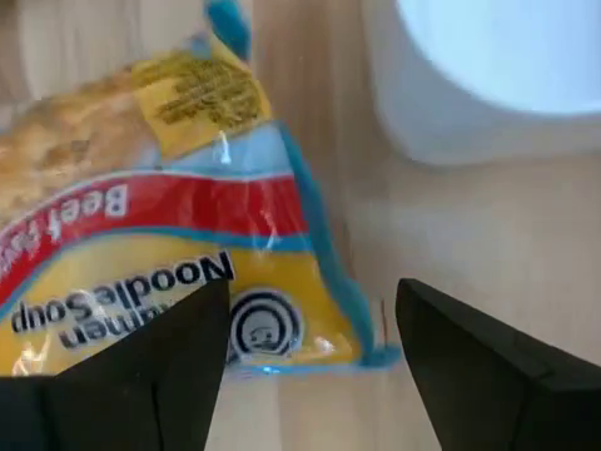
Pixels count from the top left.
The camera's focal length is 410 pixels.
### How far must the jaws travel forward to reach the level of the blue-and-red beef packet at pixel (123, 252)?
0.5 centimeters.

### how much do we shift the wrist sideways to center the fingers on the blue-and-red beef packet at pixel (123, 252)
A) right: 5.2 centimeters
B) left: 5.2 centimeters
B

